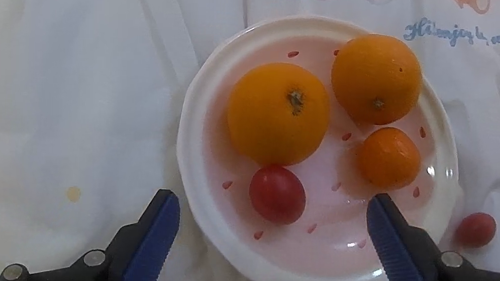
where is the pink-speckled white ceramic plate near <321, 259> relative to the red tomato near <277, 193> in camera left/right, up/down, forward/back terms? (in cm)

right 2.9, down 4.8, forward 1.2

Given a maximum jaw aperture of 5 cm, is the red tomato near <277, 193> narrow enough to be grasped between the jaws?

yes

